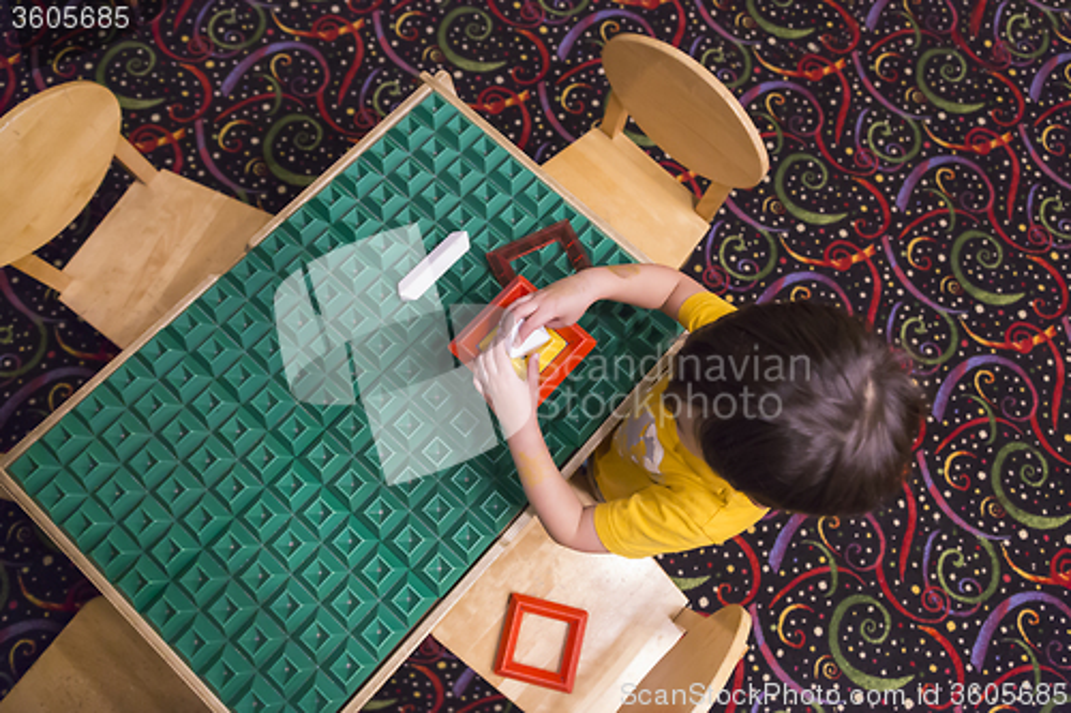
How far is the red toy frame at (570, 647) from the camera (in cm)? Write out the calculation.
Edges: (550, 601), (531, 683)
Real size ~ 15.6 cm
Apparent size = sqrt((550 - 531)**2 + (683 - 601)**2) = 84 px
Focal length ~ 670 px
Depth = focal length * real size / apparent size = 670 * 15.6 / 84 = 124.4 cm
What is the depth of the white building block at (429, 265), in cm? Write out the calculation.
Edges: (400, 298), (467, 233)
Real size ~ 14.7 cm
Apparent size = sqrt((467 - 400)**2 + (298 - 233)**2) = 93 px
Depth = focal length * real size / apparent size = 670 * 14.7 / 93 = 105.9 cm
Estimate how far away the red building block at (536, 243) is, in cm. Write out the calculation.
Edges: (495, 278), (580, 242)
Real size ~ 15.0 cm
Apparent size = sqrt((580 - 495)**2 + (278 - 242)**2) = 92 px
Depth = focal length * real size / apparent size = 670 * 15.0 / 92 = 109.2 cm
